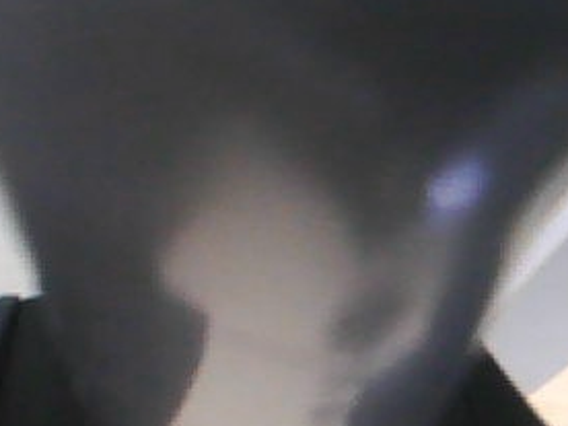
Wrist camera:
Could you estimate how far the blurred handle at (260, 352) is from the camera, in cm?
I'd say 8.2 cm.
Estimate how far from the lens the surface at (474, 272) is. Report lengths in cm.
Somewhere near 13.0 cm.
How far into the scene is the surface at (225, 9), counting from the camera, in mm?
I'd say 84 mm.
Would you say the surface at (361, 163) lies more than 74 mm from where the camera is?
yes
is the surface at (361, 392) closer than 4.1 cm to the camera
no
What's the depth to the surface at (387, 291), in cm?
It's about 9.9 cm away.
